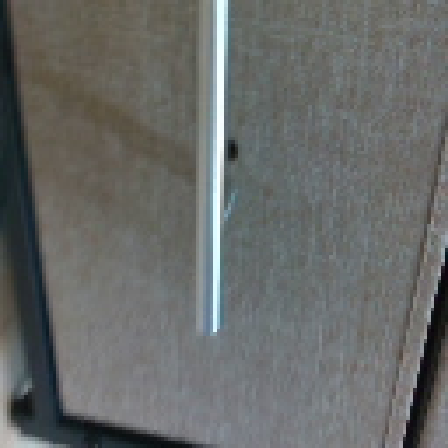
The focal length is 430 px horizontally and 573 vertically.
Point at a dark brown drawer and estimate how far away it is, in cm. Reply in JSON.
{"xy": [334, 229], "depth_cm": 18.3}
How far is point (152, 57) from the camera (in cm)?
17.7
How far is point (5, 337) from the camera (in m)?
0.253
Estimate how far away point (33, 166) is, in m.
0.207
